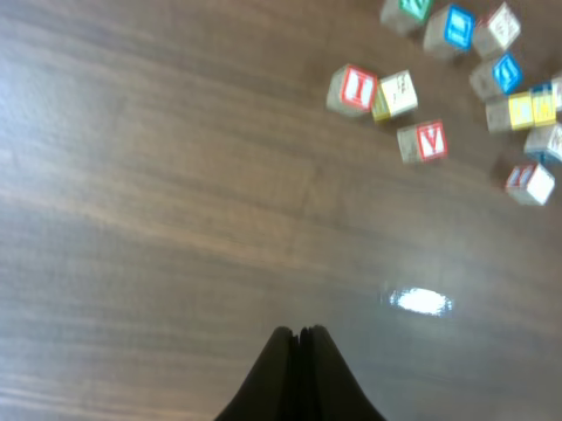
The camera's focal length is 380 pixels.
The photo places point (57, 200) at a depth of 29.0 cm.
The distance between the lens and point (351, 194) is 35.2 cm.
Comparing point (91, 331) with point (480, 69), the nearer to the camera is point (91, 331).
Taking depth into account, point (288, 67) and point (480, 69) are 19.9 cm apart.
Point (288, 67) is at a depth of 33.0 cm.
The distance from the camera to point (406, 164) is 36.6 cm.
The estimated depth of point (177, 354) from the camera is 31.9 cm.
